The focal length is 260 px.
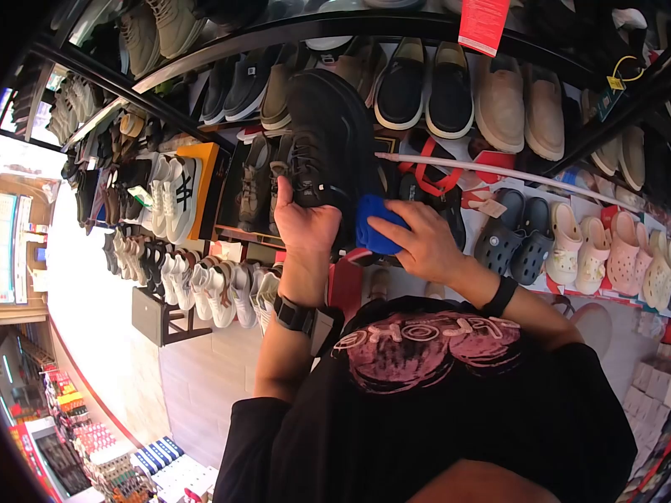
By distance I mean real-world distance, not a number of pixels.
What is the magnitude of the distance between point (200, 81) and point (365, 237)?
2.750 feet

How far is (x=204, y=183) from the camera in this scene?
72.8cm

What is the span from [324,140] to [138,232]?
143.9 cm

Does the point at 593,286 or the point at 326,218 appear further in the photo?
the point at 593,286

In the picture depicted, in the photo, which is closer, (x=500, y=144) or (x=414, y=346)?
(x=414, y=346)

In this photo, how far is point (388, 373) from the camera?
0.660ft

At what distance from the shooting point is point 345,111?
297 millimetres

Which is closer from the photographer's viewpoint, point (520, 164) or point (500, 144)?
point (500, 144)

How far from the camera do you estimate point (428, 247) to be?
310 mm

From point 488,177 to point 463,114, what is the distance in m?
0.227

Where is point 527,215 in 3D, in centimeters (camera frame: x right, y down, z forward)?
(52.7, -10.5, 56.5)

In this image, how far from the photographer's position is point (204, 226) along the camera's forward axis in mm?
781

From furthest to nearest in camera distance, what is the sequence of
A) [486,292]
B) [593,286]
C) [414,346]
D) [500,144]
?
[593,286] → [500,144] → [486,292] → [414,346]

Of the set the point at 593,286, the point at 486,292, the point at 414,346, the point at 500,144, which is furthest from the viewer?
the point at 593,286

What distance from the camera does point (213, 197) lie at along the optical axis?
2.606 ft

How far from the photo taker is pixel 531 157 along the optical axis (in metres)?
0.536

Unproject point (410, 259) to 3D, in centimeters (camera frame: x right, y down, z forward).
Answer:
(9.9, 1.1, 33.4)

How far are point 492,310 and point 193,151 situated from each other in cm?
93.0

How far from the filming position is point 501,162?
1.811 feet

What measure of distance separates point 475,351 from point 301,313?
210mm

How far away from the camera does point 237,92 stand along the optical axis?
526mm

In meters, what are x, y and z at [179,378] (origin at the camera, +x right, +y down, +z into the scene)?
(-1.267, 0.985, 1.591)

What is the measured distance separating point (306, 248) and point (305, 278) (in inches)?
1.46
